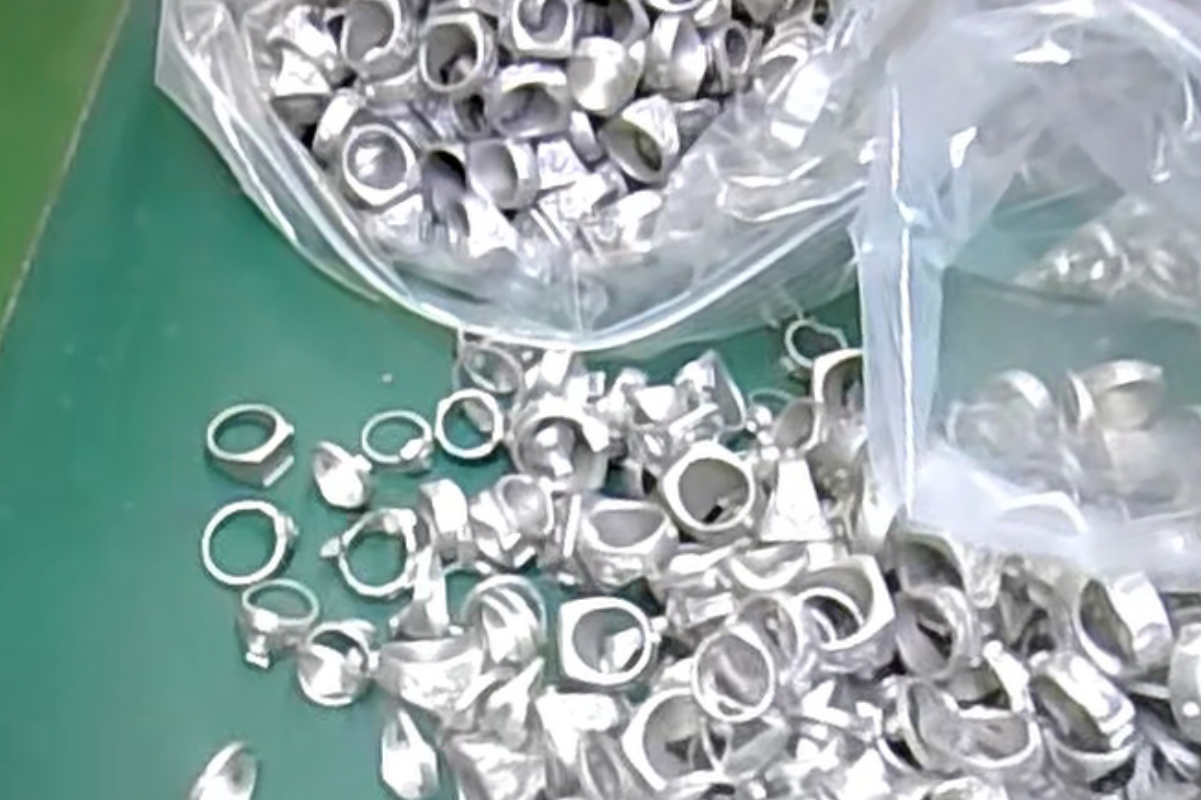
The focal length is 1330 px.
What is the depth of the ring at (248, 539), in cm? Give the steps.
Edge pixels: (199, 544), (295, 544)
Real size ~ 2.6 cm
Size in the image = 295 - 199 = 96 px
Distance = focal length * real size / size in the image = 1330 * 2.6 / 96 = 36.0 cm
